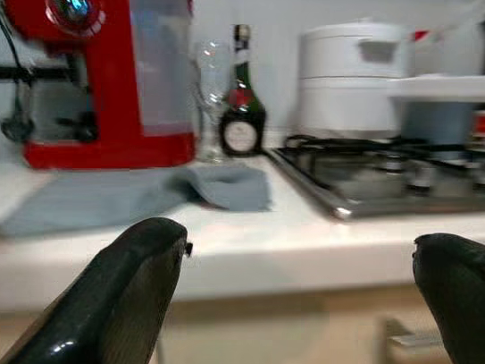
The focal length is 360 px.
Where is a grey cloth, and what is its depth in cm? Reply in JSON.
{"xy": [138, 196], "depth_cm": 35.9}
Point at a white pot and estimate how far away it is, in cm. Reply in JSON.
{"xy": [357, 77], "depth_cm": 54.6}
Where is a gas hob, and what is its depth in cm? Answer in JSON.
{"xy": [407, 184], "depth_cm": 35.0}
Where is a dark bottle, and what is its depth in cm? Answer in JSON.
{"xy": [240, 104], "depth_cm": 66.2}
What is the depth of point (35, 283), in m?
0.23
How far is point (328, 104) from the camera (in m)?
0.57
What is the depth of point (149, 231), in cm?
8.4
